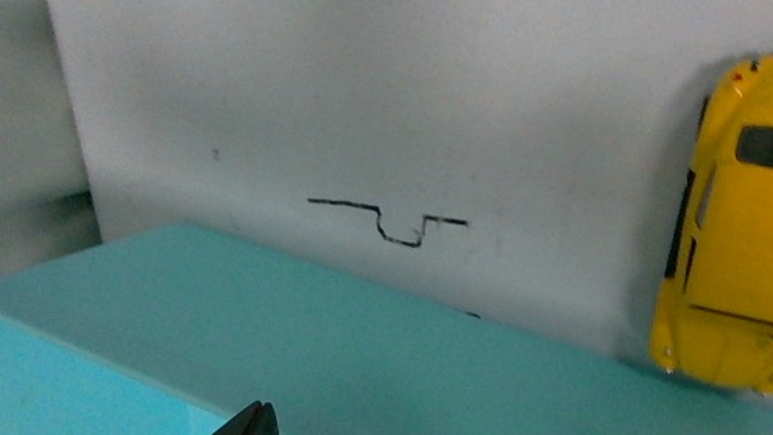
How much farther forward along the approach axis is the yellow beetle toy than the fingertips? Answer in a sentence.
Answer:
That'd be 76 mm.
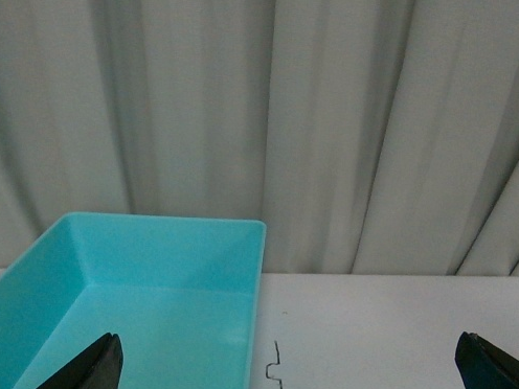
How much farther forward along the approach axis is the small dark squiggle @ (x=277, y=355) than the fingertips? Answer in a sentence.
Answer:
That'd be 258 mm.
